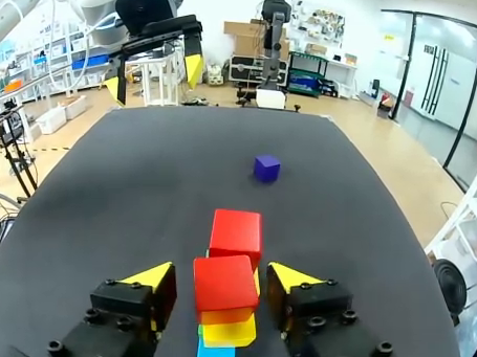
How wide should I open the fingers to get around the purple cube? That'd be about 4 cm.
